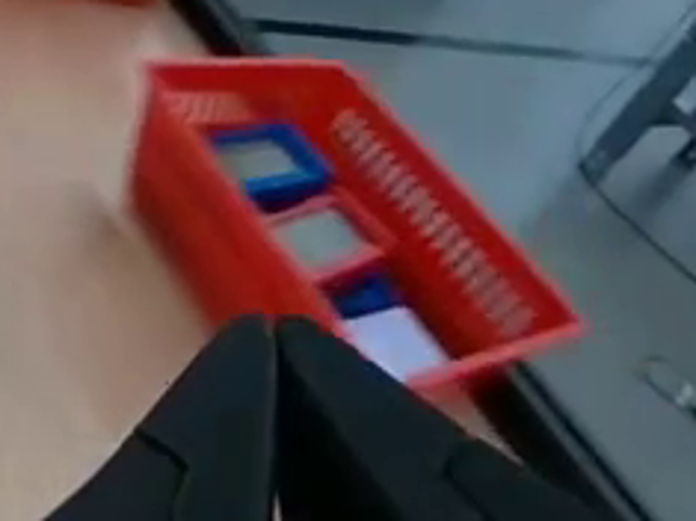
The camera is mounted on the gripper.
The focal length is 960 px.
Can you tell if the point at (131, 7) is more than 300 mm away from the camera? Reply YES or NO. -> YES
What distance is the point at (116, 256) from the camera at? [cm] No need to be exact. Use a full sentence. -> The distance from the camera to the point at (116, 256) is 35 cm.
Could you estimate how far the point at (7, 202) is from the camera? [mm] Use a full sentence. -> The camera is separated from the point at (7, 202) by 338 mm.
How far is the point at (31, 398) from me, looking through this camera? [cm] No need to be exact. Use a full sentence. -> The camera is separated from the point at (31, 398) by 29 cm.
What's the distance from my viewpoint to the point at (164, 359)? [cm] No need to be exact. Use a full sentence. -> The camera sees the point at (164, 359) at a depth of 33 cm.
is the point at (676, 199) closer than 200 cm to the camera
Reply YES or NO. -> NO
